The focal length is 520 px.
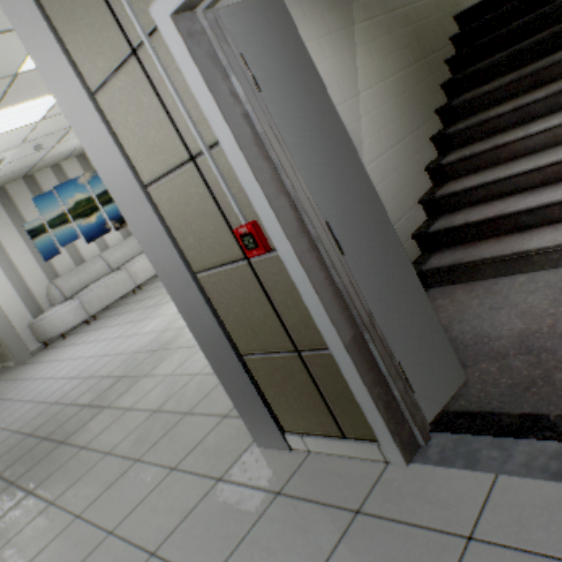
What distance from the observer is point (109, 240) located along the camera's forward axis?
38.5ft

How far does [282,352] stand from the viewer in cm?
253

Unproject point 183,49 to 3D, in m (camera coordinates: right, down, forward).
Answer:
(-0.37, -0.88, 1.88)

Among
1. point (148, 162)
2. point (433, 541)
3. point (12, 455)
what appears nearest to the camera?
point (433, 541)

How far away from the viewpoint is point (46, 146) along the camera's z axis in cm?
886

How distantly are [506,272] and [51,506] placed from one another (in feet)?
11.6

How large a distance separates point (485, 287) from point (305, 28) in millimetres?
2220

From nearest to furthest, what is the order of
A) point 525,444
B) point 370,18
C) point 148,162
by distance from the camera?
point 525,444 < point 148,162 < point 370,18

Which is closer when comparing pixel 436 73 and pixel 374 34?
pixel 374 34

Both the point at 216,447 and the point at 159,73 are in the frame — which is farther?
the point at 216,447

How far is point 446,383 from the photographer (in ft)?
8.59

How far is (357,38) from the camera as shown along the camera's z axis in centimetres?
408

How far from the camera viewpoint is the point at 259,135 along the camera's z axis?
6.74ft

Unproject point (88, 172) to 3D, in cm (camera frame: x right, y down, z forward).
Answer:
(-446, -253, 1159)

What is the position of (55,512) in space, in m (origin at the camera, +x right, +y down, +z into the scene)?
(-1.55, 1.57, 3.60)

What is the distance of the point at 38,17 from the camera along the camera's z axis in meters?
2.30

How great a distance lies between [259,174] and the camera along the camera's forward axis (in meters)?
2.02

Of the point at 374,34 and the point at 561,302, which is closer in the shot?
the point at 561,302

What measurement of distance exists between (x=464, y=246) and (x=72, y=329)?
919cm

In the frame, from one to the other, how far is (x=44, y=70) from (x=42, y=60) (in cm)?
5

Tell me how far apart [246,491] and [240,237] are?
4.54 ft

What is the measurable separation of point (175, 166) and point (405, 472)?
5.52ft

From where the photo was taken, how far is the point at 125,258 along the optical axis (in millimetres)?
11663
